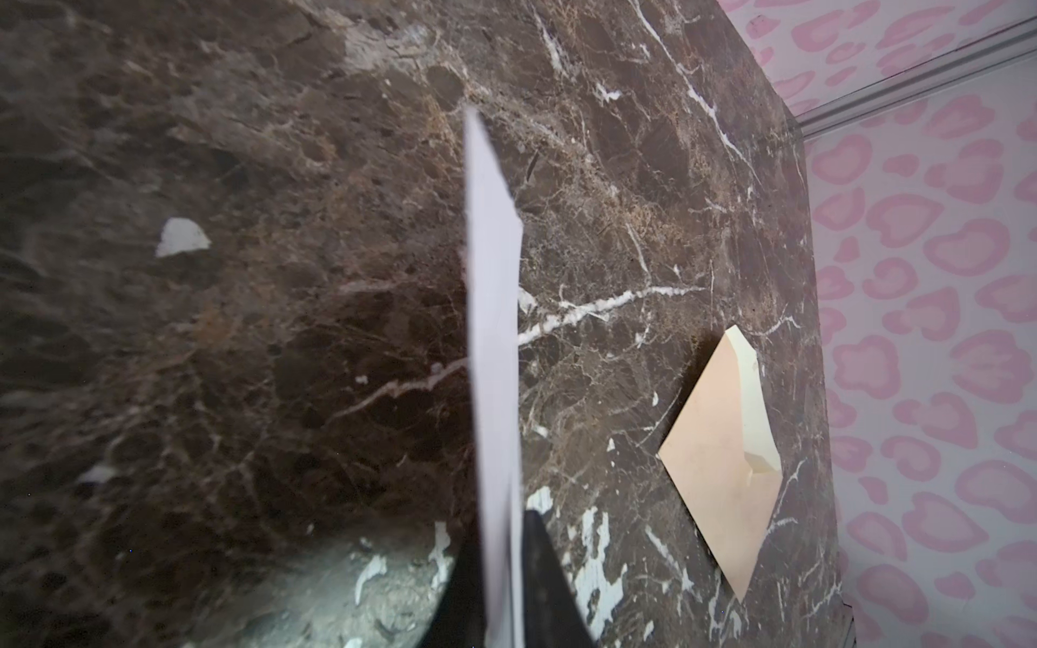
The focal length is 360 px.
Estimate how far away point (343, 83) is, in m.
0.117
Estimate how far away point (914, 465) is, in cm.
52.4
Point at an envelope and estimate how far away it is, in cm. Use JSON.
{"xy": [718, 453], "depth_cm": 25.5}
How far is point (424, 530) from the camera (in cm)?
12.3
